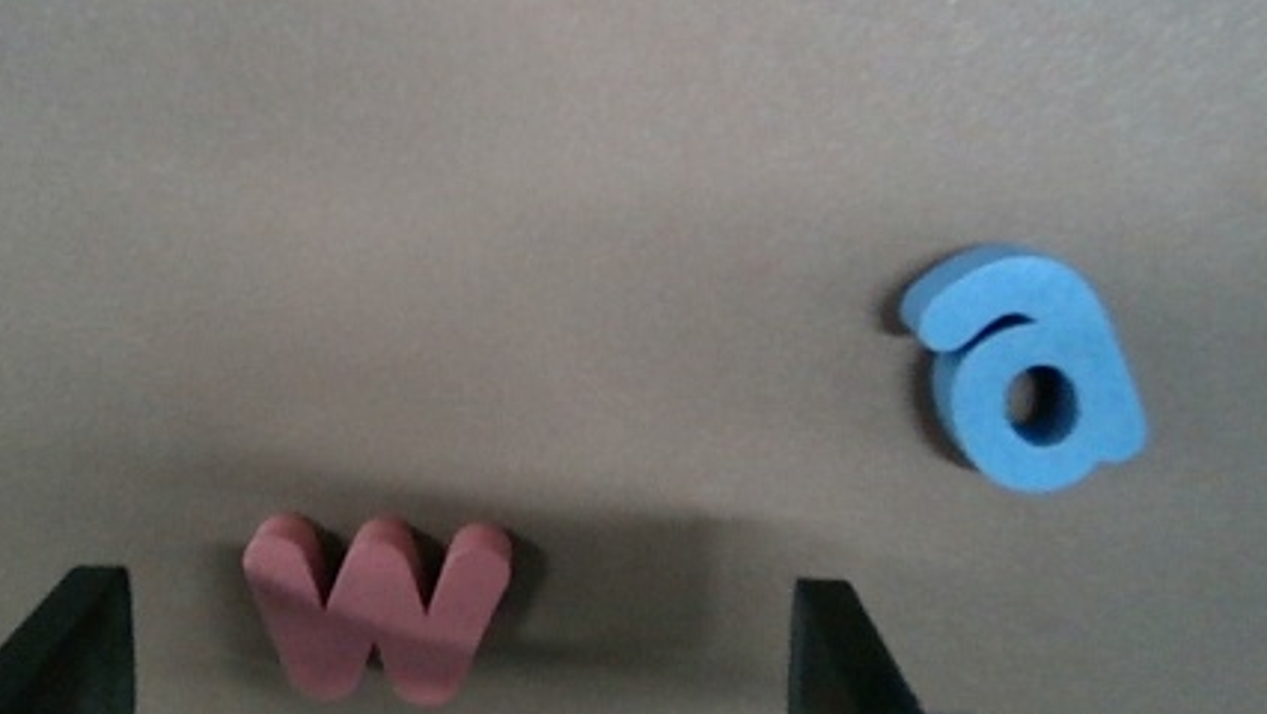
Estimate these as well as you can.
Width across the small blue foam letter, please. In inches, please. 1
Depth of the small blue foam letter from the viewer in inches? 6
